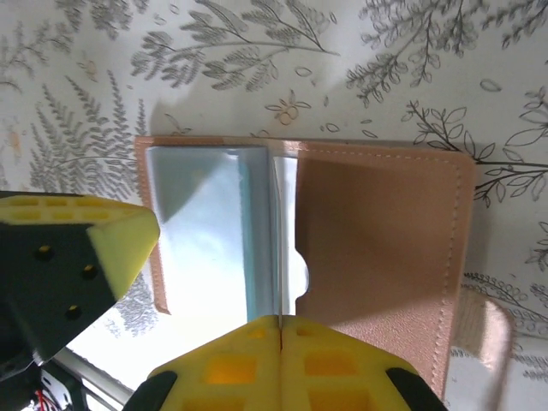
[INFO] distance from the spot at (231, 360) to the holder @ (377, 232): 7 centimeters
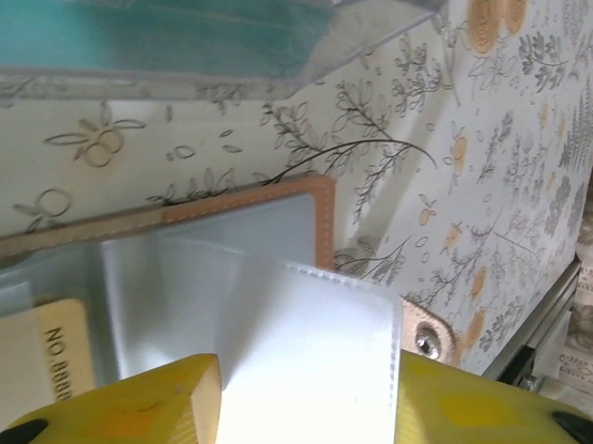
[INFO] distance from the pocket leaf @ (308, 316) to the spot at (12, 418): 6 centimeters
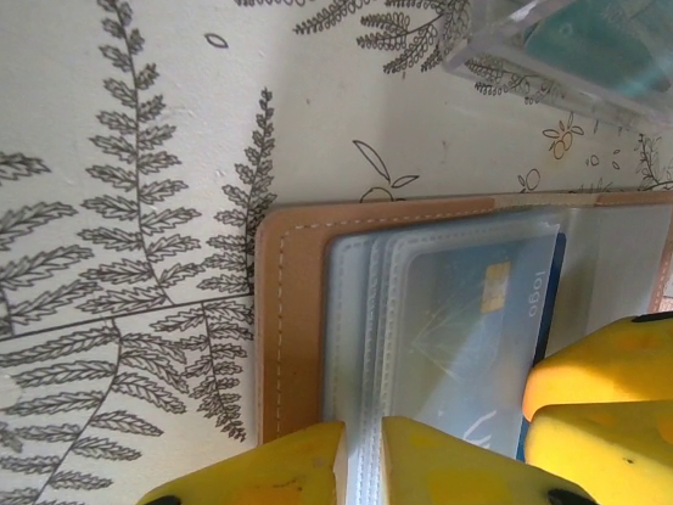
[INFO] distance from the spot at (424, 270) to the spot at (510, 28): 5 centimeters
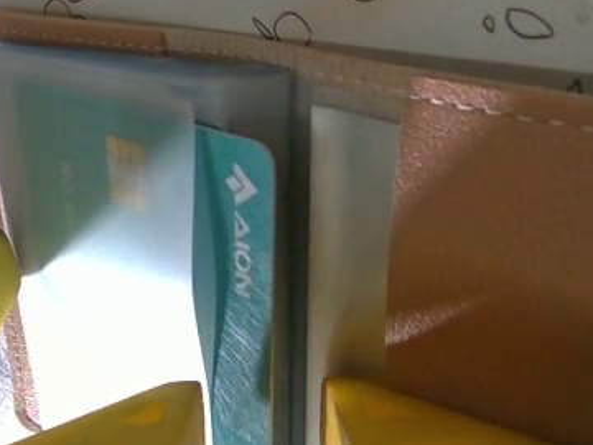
[INFO] distance from the spot at (101, 177) to the AION card @ (238, 262): 3 centimeters
